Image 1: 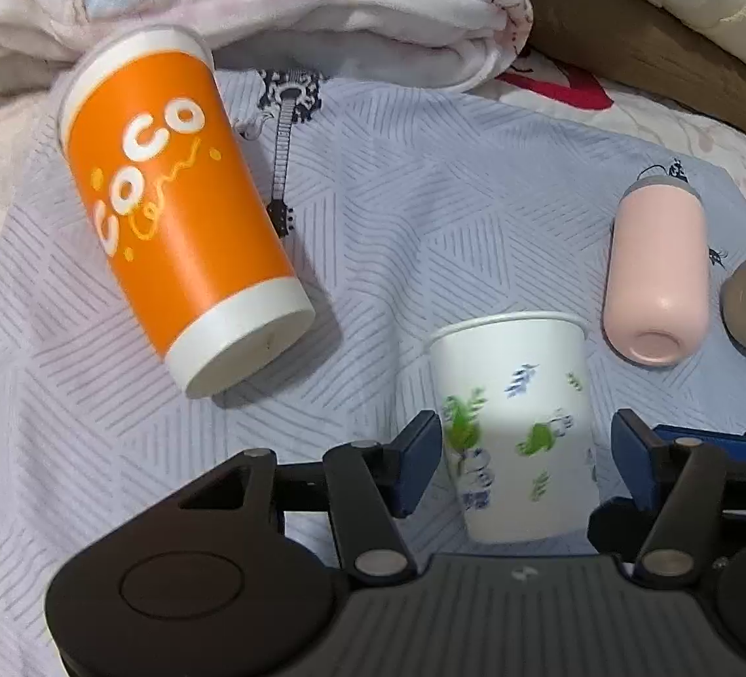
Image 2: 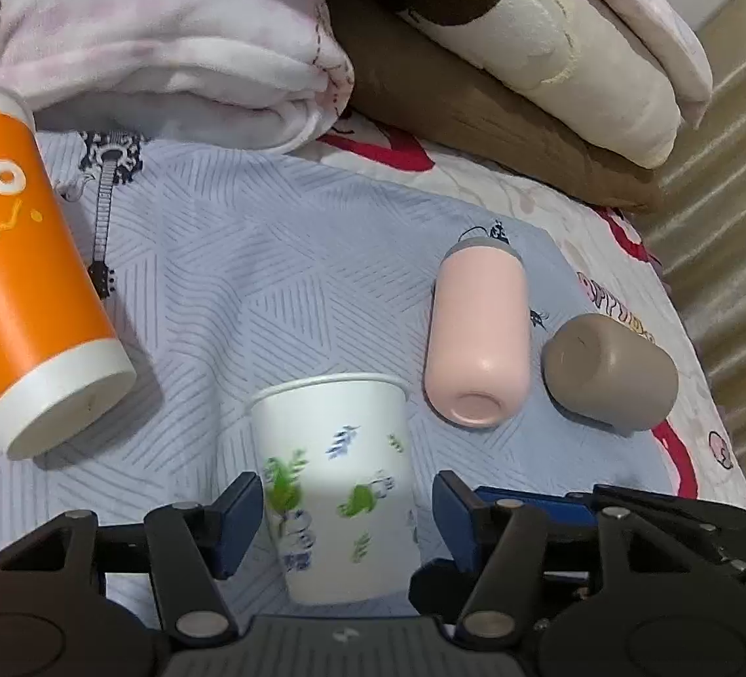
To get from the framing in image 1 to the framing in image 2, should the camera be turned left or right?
right

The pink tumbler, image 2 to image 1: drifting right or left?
right

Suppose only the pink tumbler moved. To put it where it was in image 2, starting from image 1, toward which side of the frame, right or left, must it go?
left

